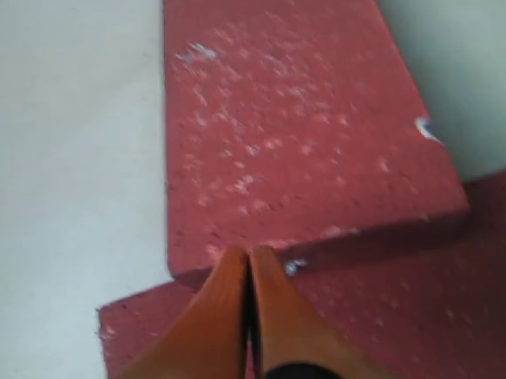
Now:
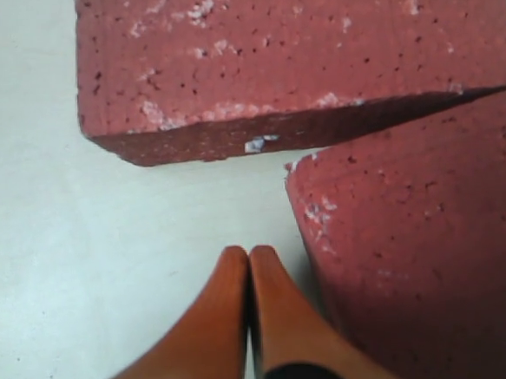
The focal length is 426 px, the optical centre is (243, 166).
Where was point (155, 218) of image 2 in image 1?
hidden
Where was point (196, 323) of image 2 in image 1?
on the gripper
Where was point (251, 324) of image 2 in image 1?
on the gripper
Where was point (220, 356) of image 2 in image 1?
on the gripper
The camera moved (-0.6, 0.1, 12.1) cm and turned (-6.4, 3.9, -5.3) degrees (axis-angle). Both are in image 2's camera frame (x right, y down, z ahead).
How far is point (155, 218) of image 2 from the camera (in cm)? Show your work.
In image 1: hidden, so can't triangulate
Depth ≈ 15.7 cm
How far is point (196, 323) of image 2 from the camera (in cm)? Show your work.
In image 1: it moves with the camera, so can't triangulate
Depth ≈ 7.8 cm
